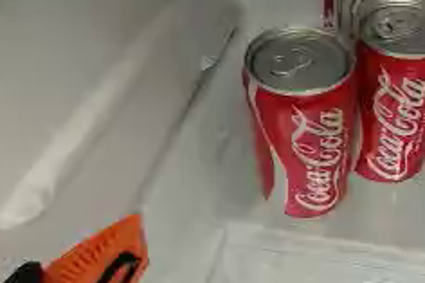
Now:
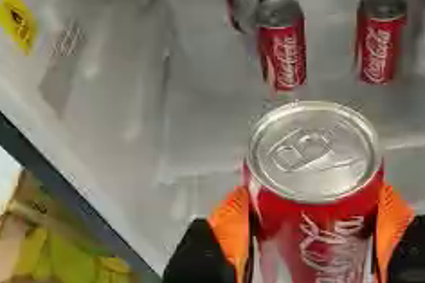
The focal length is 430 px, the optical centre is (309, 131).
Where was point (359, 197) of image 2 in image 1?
moved
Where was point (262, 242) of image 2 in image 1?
moved
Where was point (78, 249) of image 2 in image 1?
out of view
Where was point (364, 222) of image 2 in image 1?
moved
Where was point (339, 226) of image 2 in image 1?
moved
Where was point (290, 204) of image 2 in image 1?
moved
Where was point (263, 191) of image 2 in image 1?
moved
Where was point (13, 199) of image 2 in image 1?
out of view
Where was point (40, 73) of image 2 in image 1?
out of view
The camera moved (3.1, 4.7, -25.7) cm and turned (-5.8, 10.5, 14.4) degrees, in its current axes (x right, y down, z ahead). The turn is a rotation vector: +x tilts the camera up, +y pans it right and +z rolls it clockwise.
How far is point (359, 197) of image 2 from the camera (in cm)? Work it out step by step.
Same point in image 1: it moved, so can't triangulate
Estimated depth: about 16.0 cm
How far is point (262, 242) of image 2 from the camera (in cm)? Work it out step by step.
Same point in image 1: it moved, so can't triangulate
Estimated depth: about 18.4 cm
